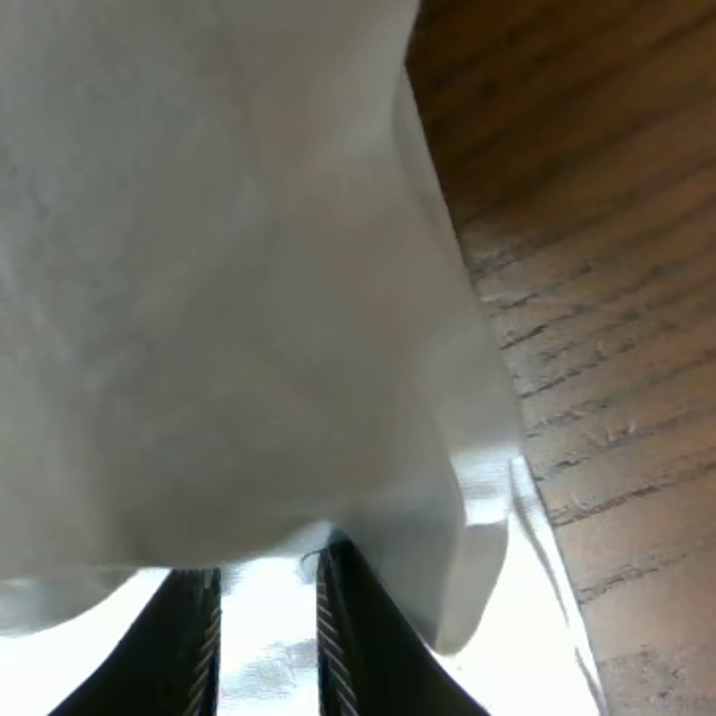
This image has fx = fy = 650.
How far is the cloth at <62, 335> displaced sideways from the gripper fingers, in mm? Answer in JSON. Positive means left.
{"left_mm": 24}
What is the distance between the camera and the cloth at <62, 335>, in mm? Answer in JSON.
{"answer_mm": 77}
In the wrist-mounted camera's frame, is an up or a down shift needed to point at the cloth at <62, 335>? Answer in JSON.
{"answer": "up"}
